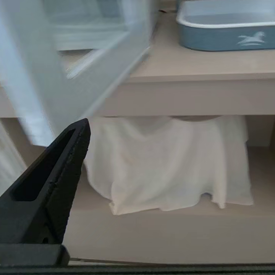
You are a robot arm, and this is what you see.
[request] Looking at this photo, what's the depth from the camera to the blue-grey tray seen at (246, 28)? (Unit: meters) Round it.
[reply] 0.53
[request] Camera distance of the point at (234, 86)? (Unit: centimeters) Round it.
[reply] 49
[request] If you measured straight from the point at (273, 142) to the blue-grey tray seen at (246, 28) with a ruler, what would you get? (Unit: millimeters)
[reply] 553
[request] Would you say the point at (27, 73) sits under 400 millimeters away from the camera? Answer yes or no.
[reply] yes
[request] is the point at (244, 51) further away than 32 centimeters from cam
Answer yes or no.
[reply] yes
